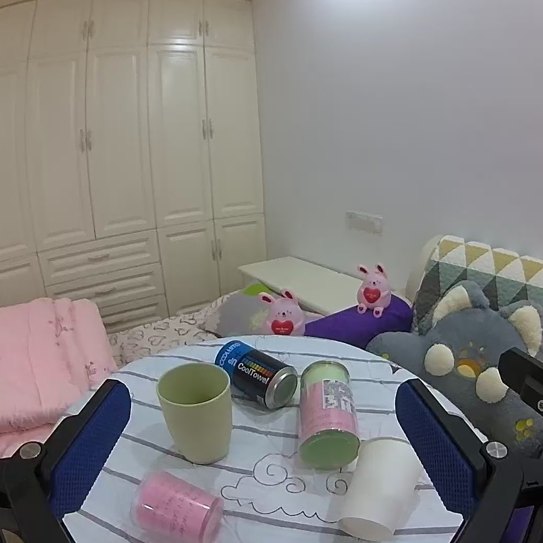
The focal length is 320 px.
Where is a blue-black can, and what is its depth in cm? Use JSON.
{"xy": [263, 377], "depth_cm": 40.2}
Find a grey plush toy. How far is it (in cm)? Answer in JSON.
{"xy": [456, 356], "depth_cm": 74.7}
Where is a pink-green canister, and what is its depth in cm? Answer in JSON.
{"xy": [330, 441], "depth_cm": 29.3}
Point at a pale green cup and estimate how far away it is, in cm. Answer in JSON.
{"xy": [194, 393], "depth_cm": 36.1}
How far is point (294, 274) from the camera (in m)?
1.775
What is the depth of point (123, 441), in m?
0.352
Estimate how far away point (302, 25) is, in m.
1.419
